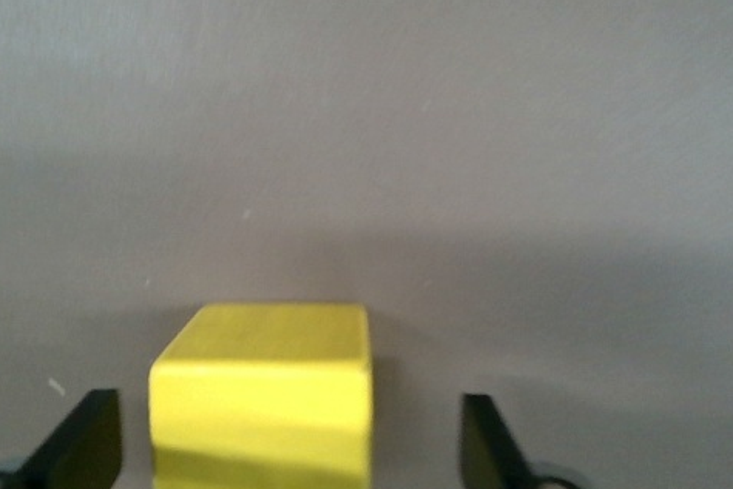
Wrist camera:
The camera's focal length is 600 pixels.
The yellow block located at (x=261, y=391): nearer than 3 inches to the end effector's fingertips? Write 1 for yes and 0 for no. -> 1
